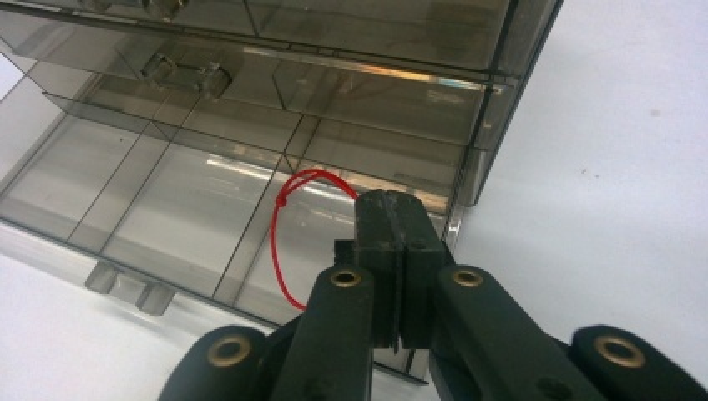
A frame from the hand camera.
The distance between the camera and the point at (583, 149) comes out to 6.5 inches.
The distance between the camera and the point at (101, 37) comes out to 5.5 inches.
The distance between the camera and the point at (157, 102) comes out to 7.9 inches.
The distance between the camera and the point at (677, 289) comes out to 5.3 inches.
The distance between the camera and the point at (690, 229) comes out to 5.7 inches.
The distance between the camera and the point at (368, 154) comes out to 6.9 inches.
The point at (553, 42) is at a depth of 7.9 inches.
